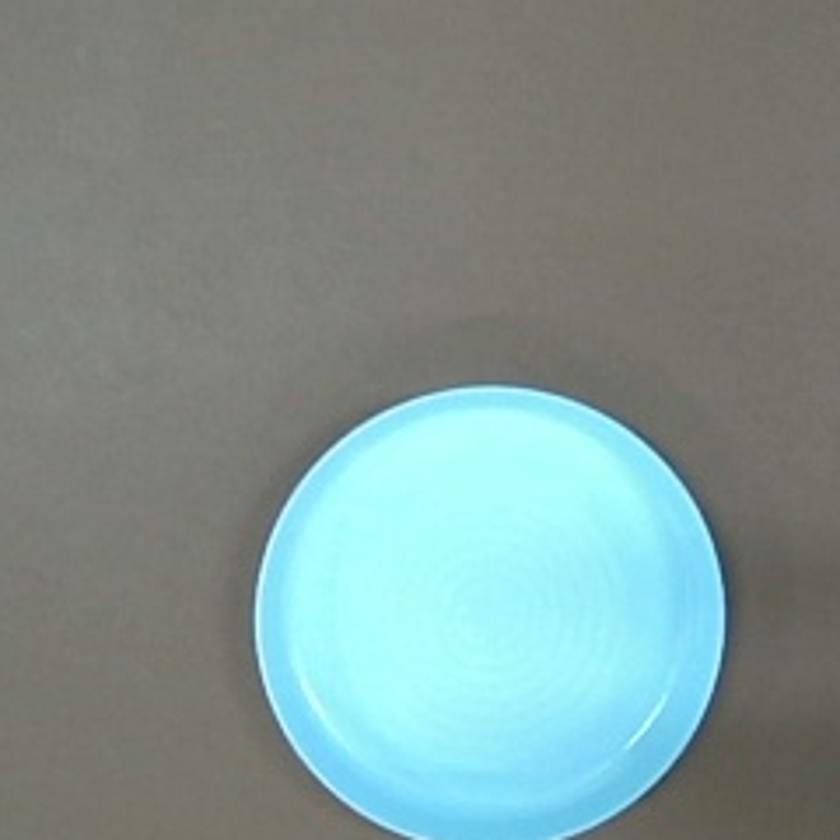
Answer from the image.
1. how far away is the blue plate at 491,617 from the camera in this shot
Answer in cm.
About 55.0cm.
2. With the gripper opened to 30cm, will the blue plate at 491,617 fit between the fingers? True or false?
True.
